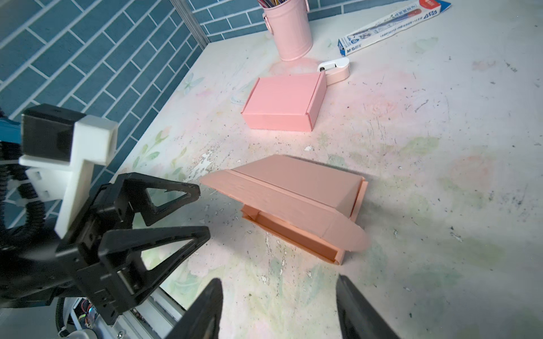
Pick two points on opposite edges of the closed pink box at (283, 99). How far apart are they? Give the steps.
Actual size ~ 11.6 cm
Edge pixels: (282, 130), (285, 74)
Apparent size = sqrt((285 - 282)**2 + (130 - 74)**2) = 56 px
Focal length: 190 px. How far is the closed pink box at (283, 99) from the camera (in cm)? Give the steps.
Depth = focal length * actual size / apparent size = 190 * 11.6 / 56 = 39.4 cm
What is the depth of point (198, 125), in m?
0.526
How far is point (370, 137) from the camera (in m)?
0.316
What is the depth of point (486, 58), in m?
0.305
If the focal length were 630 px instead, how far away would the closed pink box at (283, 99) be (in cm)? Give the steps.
Depth = focal length * actual size / apparent size = 630 * 11.6 / 56 = 130.5 cm
